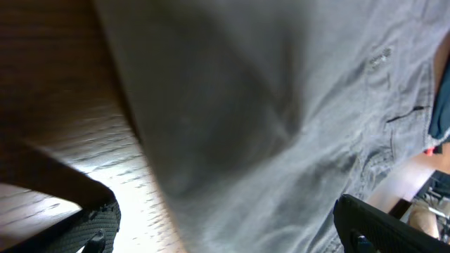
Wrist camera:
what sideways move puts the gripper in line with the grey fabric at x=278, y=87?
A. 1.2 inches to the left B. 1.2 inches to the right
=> B. 1.2 inches to the right
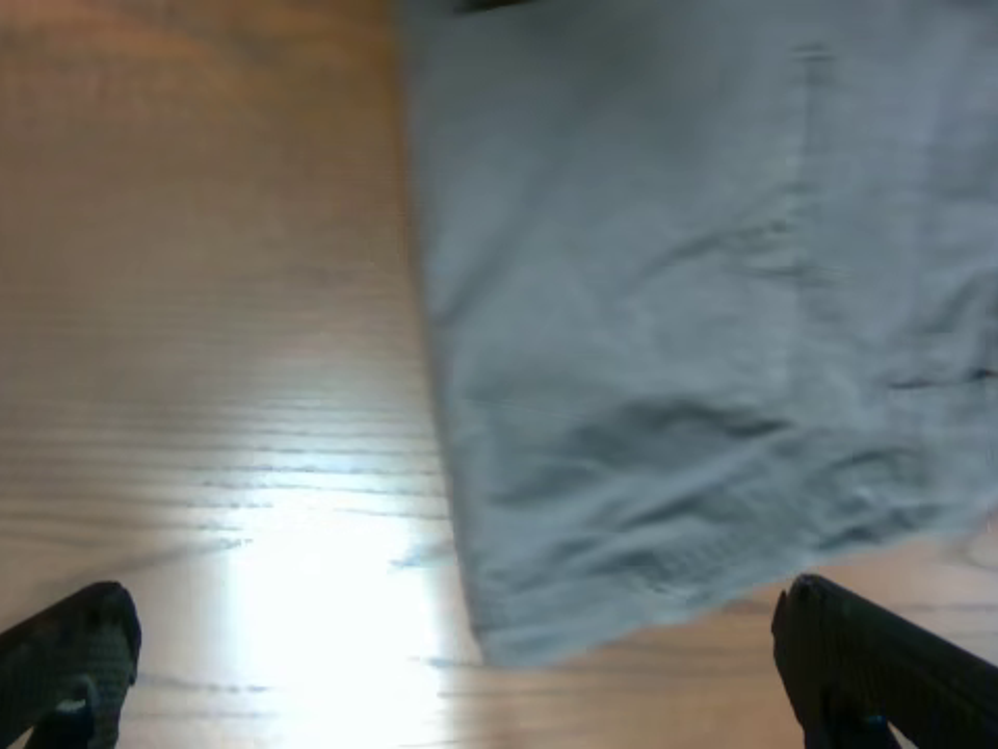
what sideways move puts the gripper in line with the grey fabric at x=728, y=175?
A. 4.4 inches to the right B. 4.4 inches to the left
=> A. 4.4 inches to the right
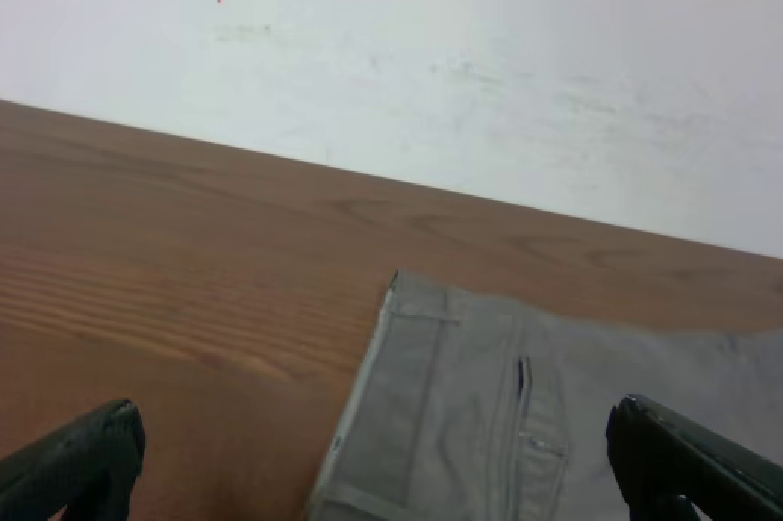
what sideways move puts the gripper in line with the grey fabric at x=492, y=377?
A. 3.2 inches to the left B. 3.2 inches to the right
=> B. 3.2 inches to the right
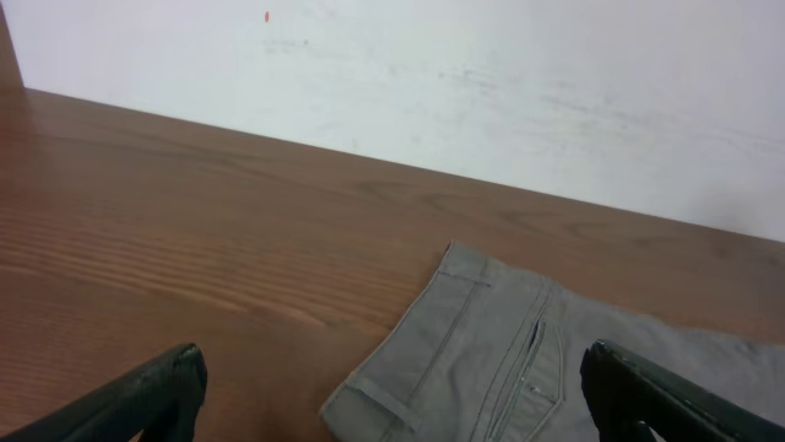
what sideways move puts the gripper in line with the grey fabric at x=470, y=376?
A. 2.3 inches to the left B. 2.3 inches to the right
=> B. 2.3 inches to the right
